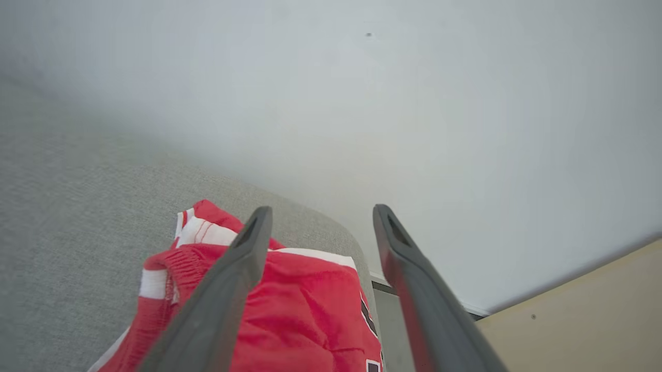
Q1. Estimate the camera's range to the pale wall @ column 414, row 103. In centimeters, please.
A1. roughly 39cm

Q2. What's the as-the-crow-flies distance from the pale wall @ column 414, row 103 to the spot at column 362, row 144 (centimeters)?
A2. roughly 10cm

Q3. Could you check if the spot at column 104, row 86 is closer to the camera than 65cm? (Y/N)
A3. Y

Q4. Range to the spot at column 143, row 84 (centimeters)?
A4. roughly 37cm

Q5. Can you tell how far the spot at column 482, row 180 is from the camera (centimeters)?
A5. roughly 48cm

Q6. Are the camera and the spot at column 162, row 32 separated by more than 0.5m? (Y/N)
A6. N

